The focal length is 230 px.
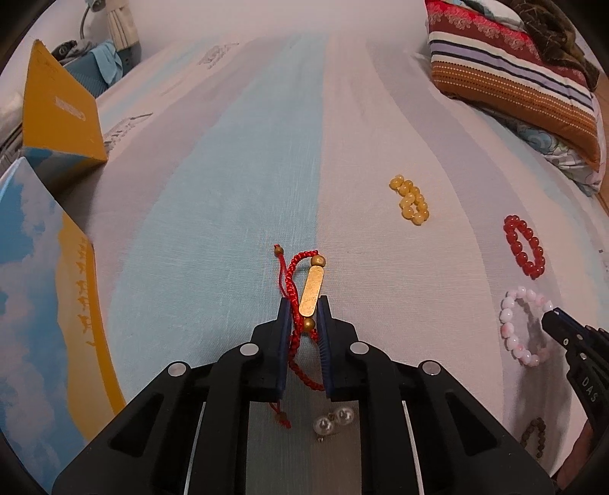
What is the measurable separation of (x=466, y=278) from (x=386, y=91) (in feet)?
1.438

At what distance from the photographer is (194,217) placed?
176 millimetres

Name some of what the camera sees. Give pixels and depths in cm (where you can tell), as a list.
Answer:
- yellow bead bracelet [410,200]
- red cord bracelet [305,301]
- bedsheet [228,190]: 19.5 cm
- blue-sky printed box [42,305]
- pearl earrings [333,419]: 10.3 cm
- striped pillow [514,80]

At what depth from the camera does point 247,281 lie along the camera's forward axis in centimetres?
14.7

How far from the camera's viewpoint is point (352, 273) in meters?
0.154

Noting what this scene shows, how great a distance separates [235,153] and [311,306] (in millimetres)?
190

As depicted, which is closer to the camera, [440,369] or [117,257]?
[440,369]

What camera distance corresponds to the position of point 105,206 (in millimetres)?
185

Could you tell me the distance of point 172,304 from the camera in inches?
5.34

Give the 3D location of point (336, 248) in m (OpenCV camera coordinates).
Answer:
(0.024, -0.002, 0.165)

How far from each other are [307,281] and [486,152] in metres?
0.410

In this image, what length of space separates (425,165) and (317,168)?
13.3 cm

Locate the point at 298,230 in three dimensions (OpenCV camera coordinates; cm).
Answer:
(-0.3, -1.4, 17.2)

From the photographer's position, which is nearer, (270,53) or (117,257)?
(117,257)

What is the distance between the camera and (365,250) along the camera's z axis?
16.5 cm

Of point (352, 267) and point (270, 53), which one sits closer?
point (352, 267)

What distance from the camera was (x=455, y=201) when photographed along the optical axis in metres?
0.203

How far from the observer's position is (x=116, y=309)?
0.129 metres
